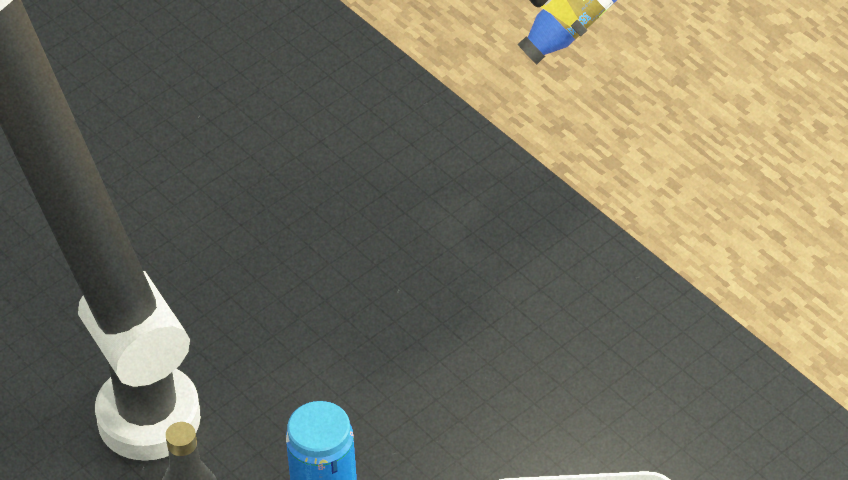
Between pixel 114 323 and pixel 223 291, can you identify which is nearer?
pixel 114 323

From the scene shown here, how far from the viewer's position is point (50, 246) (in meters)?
3.292

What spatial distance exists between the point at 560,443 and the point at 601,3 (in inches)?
18.92

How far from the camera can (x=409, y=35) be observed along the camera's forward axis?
15.361 ft

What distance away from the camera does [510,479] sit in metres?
3.014

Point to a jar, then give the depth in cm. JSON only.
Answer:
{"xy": [320, 443], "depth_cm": 291.9}

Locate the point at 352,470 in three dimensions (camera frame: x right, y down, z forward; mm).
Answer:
(-75, 241, 2973)

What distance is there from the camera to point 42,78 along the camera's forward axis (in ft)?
8.638

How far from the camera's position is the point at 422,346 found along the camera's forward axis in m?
3.183

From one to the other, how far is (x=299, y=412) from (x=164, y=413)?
0.200m

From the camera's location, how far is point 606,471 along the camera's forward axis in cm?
306.6

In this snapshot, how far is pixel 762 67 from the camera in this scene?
4615mm

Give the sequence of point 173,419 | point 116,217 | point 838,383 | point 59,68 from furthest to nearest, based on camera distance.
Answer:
1. point 838,383
2. point 59,68
3. point 173,419
4. point 116,217

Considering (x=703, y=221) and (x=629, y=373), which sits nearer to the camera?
(x=629, y=373)

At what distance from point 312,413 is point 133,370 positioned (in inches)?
7.67

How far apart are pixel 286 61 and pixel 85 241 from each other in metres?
0.713

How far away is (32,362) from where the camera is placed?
318.3cm

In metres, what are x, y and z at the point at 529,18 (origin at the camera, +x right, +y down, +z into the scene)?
(0.174, -0.366, 4.700)
